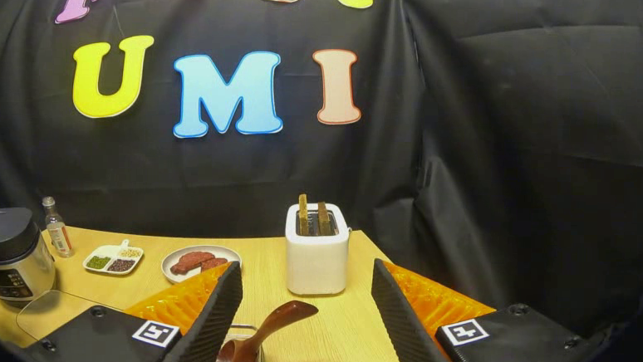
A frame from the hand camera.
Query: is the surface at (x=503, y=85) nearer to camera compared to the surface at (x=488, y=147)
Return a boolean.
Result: True
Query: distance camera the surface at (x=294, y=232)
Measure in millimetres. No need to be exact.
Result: About 505 mm
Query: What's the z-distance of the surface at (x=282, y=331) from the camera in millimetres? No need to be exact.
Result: About 402 mm
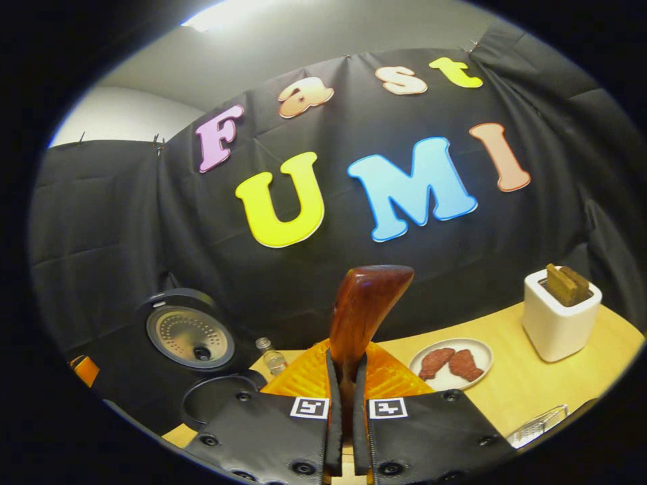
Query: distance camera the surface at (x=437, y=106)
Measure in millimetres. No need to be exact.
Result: About 601 mm
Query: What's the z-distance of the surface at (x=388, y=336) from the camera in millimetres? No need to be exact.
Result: About 697 mm
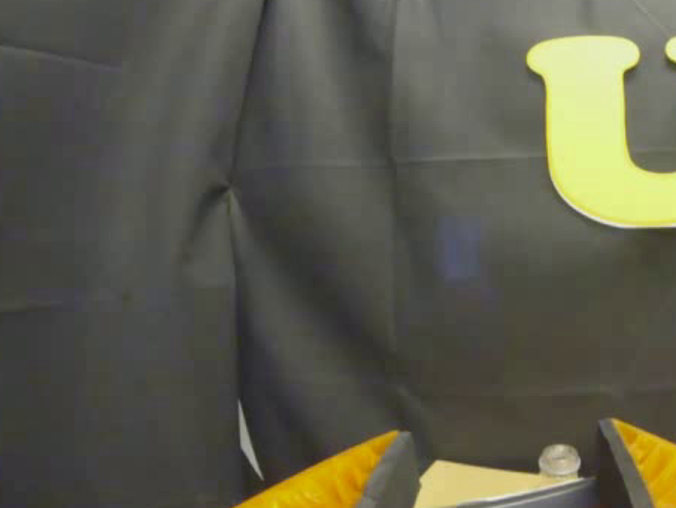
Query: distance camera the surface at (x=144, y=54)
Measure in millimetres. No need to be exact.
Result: About 726 mm
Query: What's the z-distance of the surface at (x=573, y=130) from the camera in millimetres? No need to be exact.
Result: About 605 mm
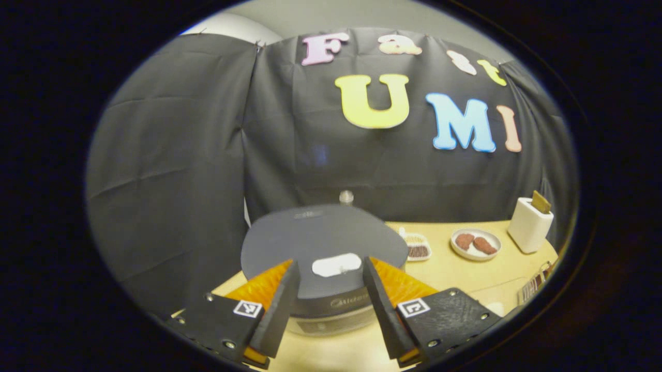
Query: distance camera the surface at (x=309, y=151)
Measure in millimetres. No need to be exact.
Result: About 754 mm
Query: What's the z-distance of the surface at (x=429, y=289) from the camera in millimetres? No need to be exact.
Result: About 80 mm
